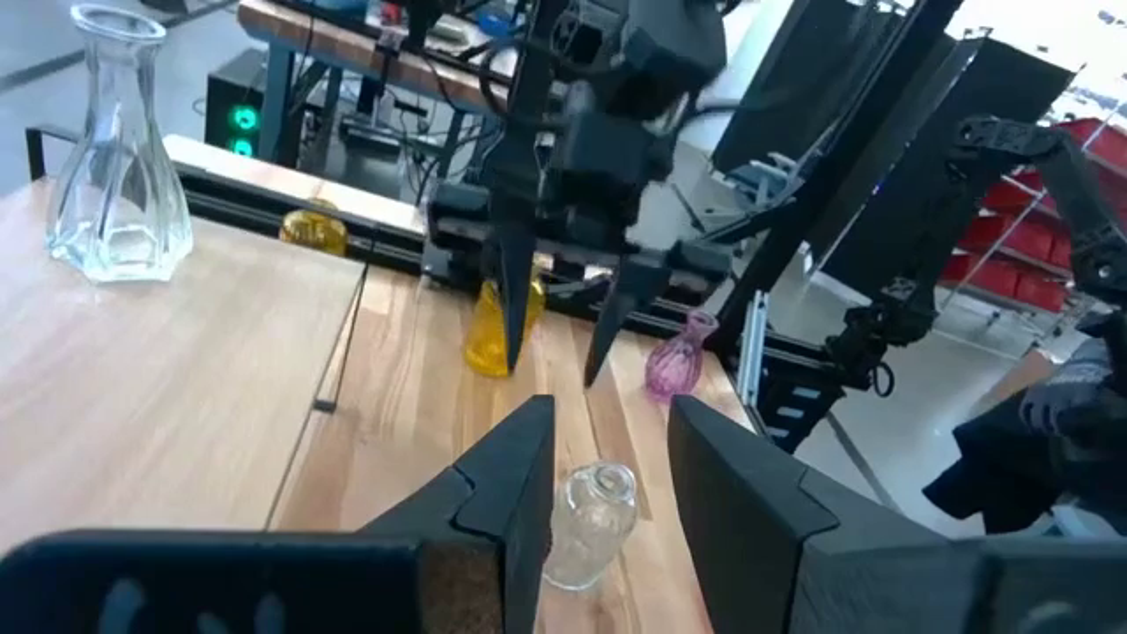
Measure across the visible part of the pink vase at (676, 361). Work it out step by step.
Actual span ~ 11.3 cm
Opposite edges: (658, 398), (702, 311)
Span in the image = sqrt((702 - 658)**2 + (398 - 311)**2) = 97 px
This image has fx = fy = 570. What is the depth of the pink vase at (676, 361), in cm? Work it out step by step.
Depth = focal length * actual span / span in the image = 570 * 11.3 / 97 = 66.4 cm
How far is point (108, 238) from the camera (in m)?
0.31
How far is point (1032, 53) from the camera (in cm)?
324.8
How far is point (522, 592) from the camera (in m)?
0.07
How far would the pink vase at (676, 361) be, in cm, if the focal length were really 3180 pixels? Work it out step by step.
Depth = focal length * actual span / span in the image = 3180 * 11.3 / 97 = 370.5 cm
